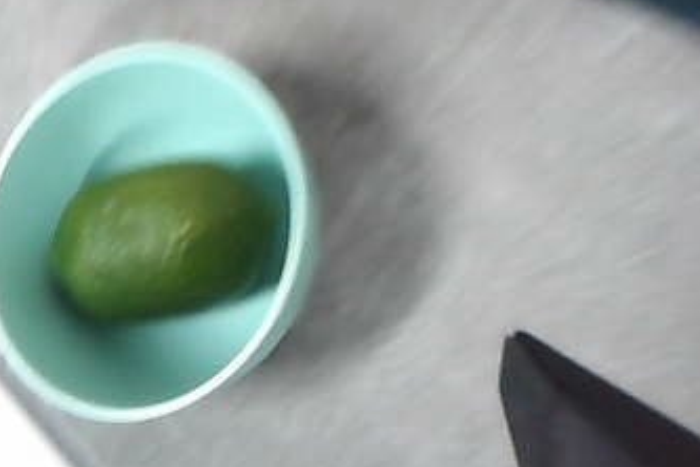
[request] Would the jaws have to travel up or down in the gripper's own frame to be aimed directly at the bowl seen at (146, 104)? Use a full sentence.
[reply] To aim directly at the bowl seen at (146, 104), the end effector must shift, in its own frame, down.
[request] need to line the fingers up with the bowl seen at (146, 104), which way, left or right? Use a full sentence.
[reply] To bring the tool in line with the bowl, nudge it left.
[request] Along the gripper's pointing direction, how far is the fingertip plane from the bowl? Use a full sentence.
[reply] The forward offset of the bowl from the gripper's fingertips along the gripper's pointing direction is 0.219 m.
